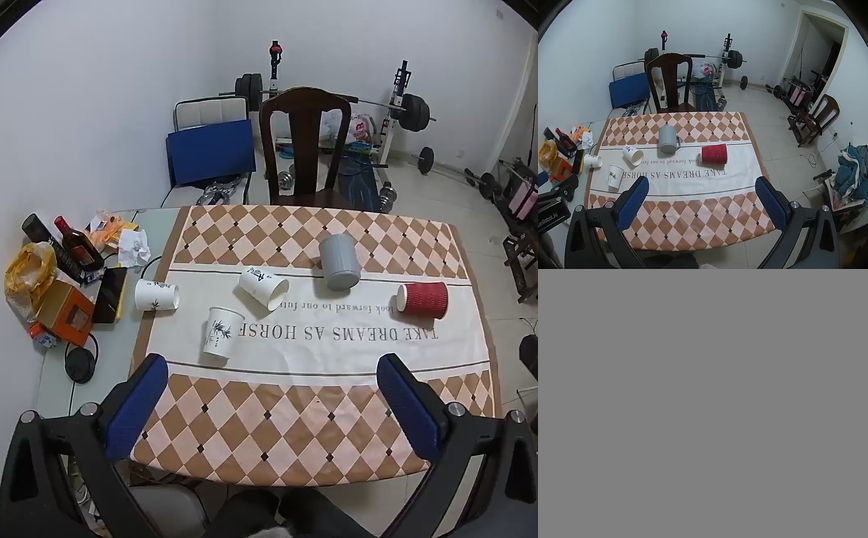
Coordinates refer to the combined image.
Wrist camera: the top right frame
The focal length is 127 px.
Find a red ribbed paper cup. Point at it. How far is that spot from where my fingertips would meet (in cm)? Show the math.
Where the fingertips would meet: at (703, 175), depth ≈ 12.9 cm
Red ribbed paper cup: at (714, 155), depth ≈ 49.1 cm
Forward = object depth − fingertip depth = 49.1 − 12.9 = 36.2 cm
Right of the fingertips ≈ 4.7 cm
Down from the fingertips ≈ 2.3 cm
Distance = √(forward² + right² + down²) = √(36.2² + 4.7² + 2.3²) = 36.6 cm
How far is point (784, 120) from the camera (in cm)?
189.6
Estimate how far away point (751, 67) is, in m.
2.110
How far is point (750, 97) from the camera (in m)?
2.190
